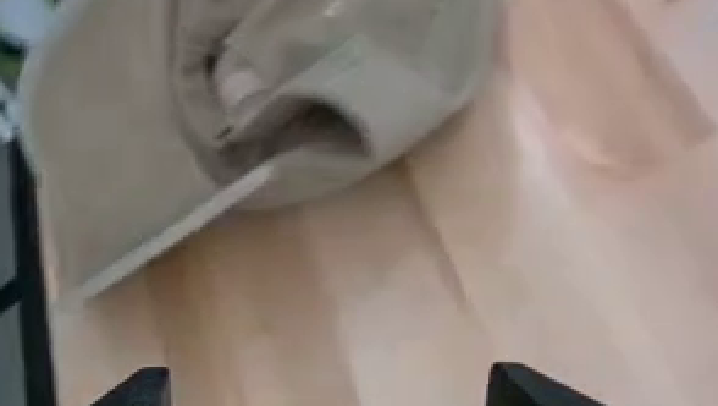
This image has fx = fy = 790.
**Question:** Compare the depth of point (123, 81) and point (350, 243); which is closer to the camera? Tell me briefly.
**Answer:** I'd say point (350, 243).

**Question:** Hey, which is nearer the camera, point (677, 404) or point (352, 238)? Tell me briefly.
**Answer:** Point (677, 404) is closest.

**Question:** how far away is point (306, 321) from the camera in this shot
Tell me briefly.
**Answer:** It's roughly 11.4 inches from the lens.

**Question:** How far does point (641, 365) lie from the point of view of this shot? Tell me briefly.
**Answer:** Looks like 8.9 inches.

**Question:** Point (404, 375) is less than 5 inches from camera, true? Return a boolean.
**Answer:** false

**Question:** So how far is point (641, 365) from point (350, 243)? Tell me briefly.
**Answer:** I get 4.3 inches.

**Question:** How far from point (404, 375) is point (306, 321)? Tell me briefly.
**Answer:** Roughly 1.8 inches in a straight line.

